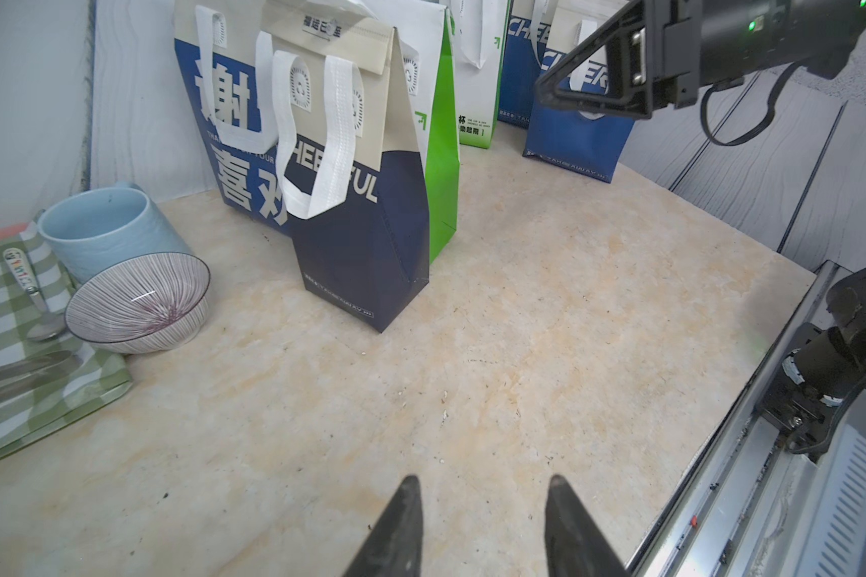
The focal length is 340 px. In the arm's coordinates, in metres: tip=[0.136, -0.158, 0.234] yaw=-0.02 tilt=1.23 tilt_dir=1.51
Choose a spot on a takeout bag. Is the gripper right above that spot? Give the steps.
Takeout bag: at (347, 153)
Going straight down, the gripper lands at: (435, 576)
Error right in the image ≈ -0.095 m
Error up in the image ≈ 0.225 m
Image right, in the arm's axes = (cos(yaw), sin(yaw)) = (cos(-0.02), sin(-0.02)) = (1.000, -0.020)
Image up, in the arm's axes = (-sin(yaw), cos(yaw)) = (0.020, 1.000)
Move = error right × image right + error up × image up = -0.095 × (1.000, -0.020) + 0.225 × (0.020, 1.000) = (-0.090, 0.227) m
New position = tip + move = (0.136, -0.158) + (-0.090, 0.227) = (0.046, 0.069) m
Length of the move = √((-0.090)² + 0.227²) = 0.244 m
Lined up (within 0.02 m)? 0.244 ≥ 0.02, so no
